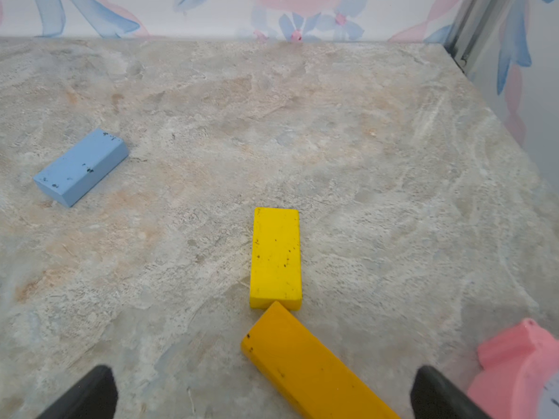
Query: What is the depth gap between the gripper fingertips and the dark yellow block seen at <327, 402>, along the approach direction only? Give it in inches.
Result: About 1.4 in along the axis.
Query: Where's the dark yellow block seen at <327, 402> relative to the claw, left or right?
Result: My answer: right.
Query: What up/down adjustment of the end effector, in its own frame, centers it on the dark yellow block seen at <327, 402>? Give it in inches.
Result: You'd move 2.4 in down.
